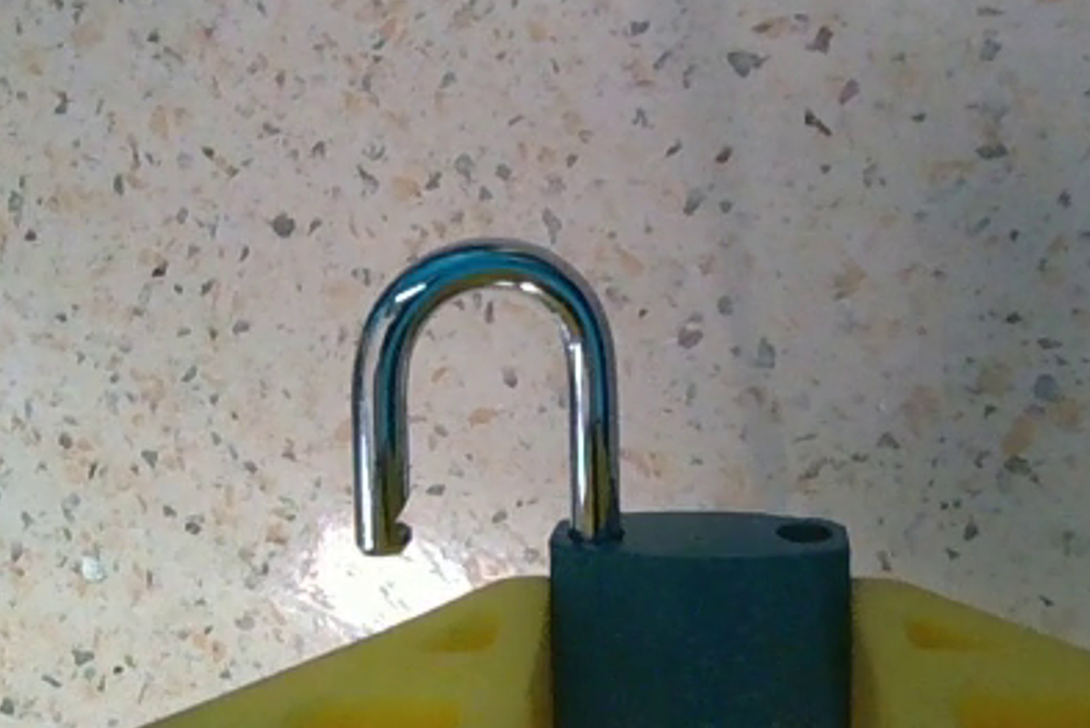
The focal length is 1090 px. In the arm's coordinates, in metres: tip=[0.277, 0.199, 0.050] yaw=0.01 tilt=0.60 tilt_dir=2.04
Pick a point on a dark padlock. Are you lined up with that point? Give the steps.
Dark padlock: at (698, 723)
Where the gripper would land if lowered straight down: (703, 637)
Gap right in the picture ≈ 0.003 m
Gap up in the picture ≈ -0.003 m
Picture right, in the arm's axes = (cos(yaw), sin(yaw)) = (cos(0.01), sin(0.01)) = (1.000, 0.010)
Picture up, in the arm's axes = (-sin(yaw), cos(yaw)) = (-0.010, 1.000)
Move = gap right × picture right + gap up × picture up = 0.003 × (1.000, 0.010) + (-0.003) × (-0.010, 1.000) = (0.003, -0.003) m
Target = tip + move = (0.277, 0.199) + (0.003, -0.003) = (0.280, 0.196) m
Length of the move = √(0.003² + (-0.003)²) = 0.004 m
Lined up (within 0.02 m)? 0.004 < 0.02, so yes
